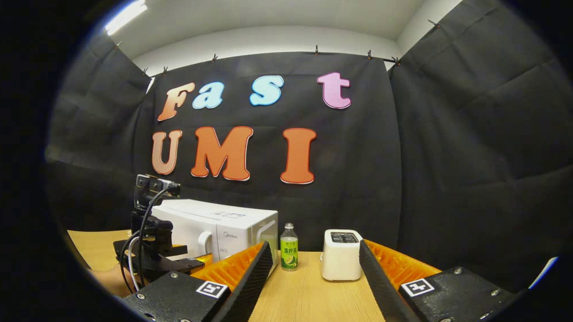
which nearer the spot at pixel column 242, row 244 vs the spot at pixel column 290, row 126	The spot at pixel column 242, row 244
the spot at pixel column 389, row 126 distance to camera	80.3 cm
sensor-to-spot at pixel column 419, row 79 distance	67.3 cm
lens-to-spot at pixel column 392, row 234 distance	68.7 cm
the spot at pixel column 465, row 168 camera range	40.4 cm
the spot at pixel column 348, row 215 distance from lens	75.6 cm
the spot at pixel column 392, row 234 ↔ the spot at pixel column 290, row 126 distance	78.9 cm
